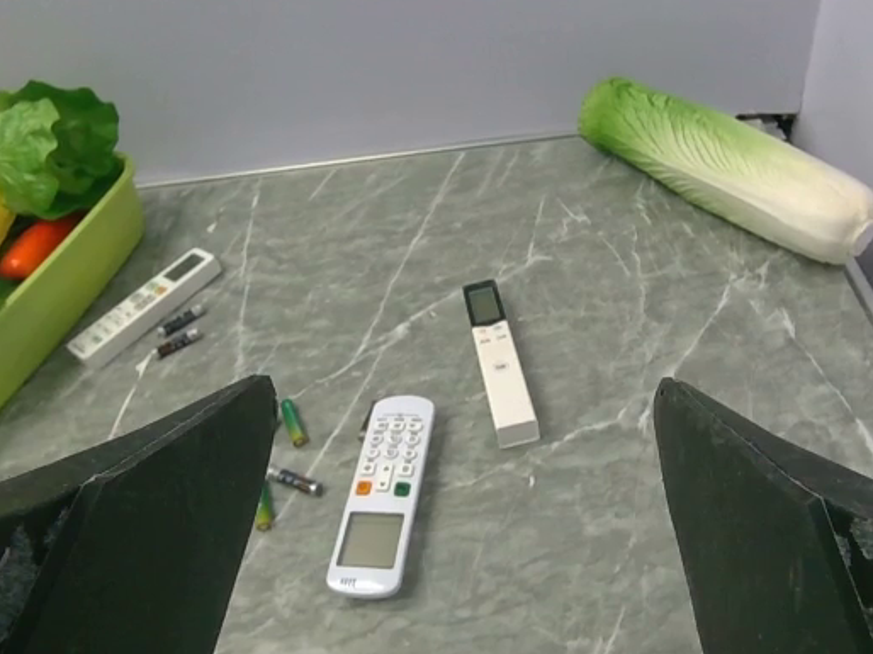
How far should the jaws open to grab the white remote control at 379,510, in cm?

4.6

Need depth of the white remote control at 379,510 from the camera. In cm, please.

42.6

